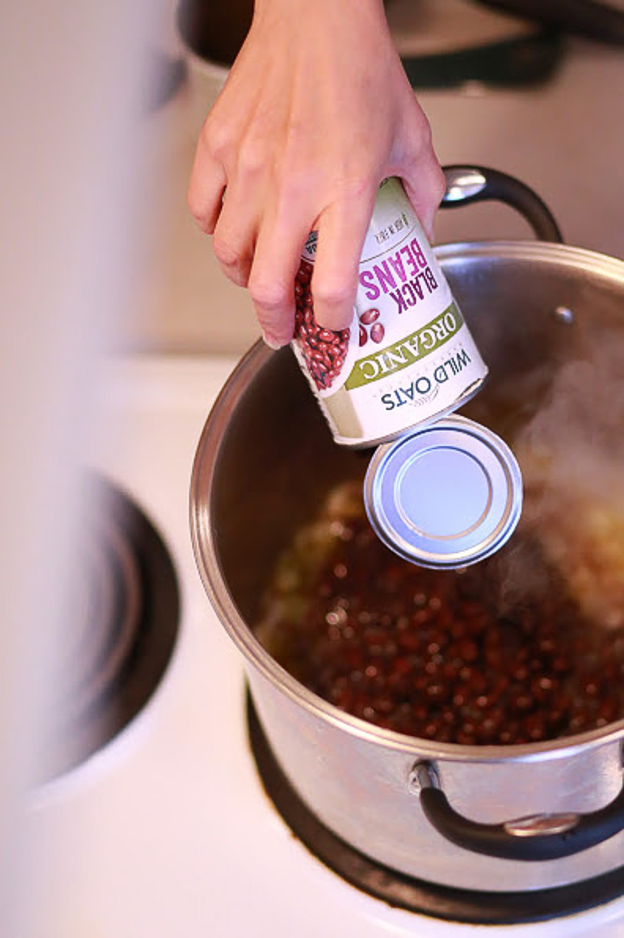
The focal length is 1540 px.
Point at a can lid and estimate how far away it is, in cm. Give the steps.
Position in the image: (445, 494)
Opposite edges: (366, 509), (520, 478)
Size in the image = √((520 - 366)² + (509 - 478)²) = 157 px
Real size ≈ 7.5 cm
Depth = focal length · real size / size in the image = 1540 · 7.5 / 157 = 73.6 cm
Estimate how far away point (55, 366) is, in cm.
91.8
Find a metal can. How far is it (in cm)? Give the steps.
Position in the image: (388, 336)
Opposite edges: (385, 440), (394, 178)
Size in the image = √((394 - 385)² + (440 - 178)²) = 262 px
Real size ≈ 11.3 cm
Depth = focal length · real size / size in the image = 1540 · 11.3 / 262 = 66.4 cm
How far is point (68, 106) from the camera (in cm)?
95.8
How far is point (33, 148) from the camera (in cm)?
90.7
